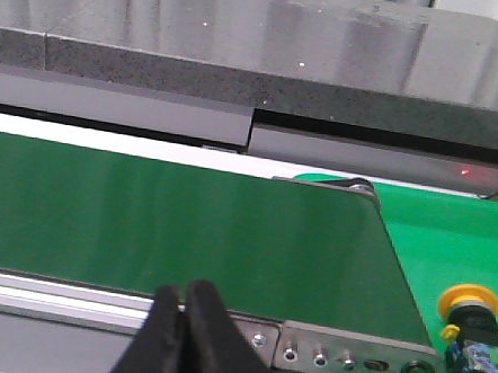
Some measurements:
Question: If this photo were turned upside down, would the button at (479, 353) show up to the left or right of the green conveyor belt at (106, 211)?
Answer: Left.

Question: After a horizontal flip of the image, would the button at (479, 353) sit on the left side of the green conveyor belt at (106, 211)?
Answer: Yes.

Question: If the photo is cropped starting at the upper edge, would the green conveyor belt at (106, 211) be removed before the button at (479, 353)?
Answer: Yes.

